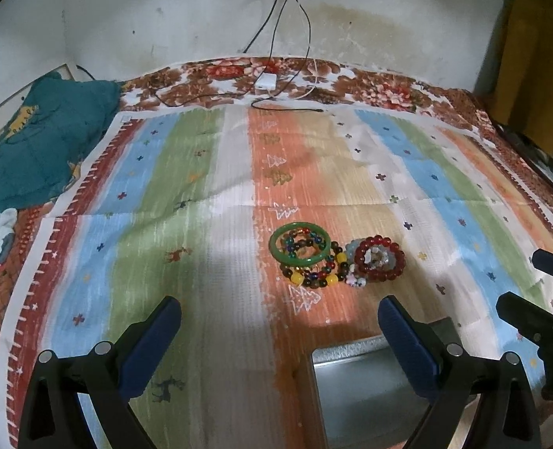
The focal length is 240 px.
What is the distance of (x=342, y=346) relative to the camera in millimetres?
158

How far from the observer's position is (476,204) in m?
0.393

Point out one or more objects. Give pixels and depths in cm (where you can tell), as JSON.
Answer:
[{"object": "white charger", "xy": [266, 82], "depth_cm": 72.7}, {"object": "open grey metal tin", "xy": [362, 397], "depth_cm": 17.7}, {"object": "dark red bead bracelet", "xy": [380, 259]}, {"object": "striped cloth", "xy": [197, 216], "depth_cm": 32.2}, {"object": "teal pillow", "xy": [40, 137]}, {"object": "green bangle", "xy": [300, 246]}]

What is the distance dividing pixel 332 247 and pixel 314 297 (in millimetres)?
78

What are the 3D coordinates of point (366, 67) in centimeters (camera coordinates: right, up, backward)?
(39.4, 69.6, -85.2)

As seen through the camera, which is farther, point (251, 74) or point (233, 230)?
point (251, 74)

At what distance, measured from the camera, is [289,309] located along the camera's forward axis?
24.2 cm

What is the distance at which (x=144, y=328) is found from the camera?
0.077m

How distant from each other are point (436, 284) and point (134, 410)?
380 mm

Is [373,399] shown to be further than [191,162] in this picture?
No

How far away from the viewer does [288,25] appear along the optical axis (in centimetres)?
71.1

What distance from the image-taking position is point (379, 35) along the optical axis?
0.734 m

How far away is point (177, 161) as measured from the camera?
42.3 centimetres

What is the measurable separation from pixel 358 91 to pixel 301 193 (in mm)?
624

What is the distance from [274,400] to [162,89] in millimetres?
890

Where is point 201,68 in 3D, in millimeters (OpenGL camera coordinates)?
(-290, 602, -758)

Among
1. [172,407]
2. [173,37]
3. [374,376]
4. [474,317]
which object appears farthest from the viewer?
[173,37]

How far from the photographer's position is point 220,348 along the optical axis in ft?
0.677
